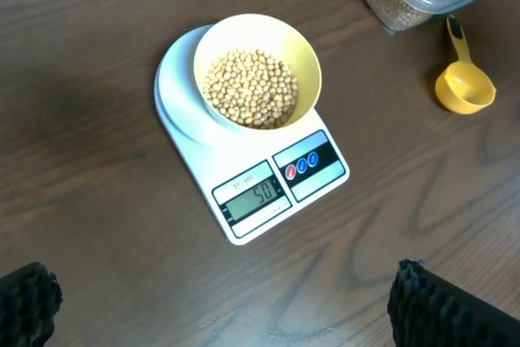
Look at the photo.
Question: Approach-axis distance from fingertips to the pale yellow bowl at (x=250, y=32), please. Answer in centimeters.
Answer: 30.5 centimeters

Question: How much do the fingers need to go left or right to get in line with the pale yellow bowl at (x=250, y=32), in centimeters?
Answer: right: 2.3 centimeters

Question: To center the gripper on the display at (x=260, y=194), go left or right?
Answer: right

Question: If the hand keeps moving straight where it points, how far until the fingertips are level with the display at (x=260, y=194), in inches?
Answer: 9.4 inches

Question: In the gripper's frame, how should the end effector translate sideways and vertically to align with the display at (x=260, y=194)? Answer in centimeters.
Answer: right: 3.3 centimeters, then down: 11.8 centimeters

